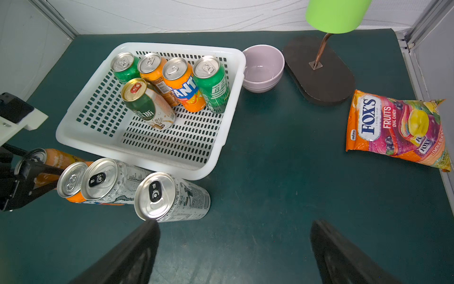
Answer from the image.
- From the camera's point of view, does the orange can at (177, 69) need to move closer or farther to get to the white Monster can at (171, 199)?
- Closer.
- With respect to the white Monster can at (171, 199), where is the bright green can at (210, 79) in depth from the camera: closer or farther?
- Farther.
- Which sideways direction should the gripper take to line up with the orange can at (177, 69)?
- Left.
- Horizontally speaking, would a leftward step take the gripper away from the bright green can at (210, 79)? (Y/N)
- N.
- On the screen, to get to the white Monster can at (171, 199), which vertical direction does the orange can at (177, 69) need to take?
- Down.
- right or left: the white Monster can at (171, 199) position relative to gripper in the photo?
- Left.
